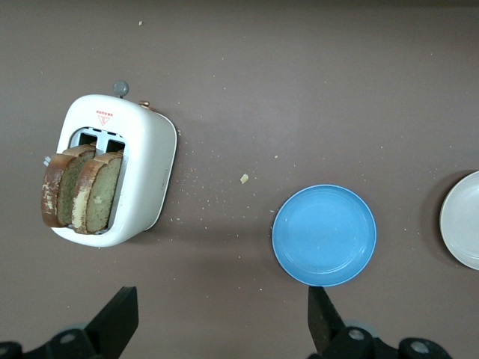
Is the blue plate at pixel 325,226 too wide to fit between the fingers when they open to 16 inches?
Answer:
no
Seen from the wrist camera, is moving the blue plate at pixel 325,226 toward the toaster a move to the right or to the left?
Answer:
left
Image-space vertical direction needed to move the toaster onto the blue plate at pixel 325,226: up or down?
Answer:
down
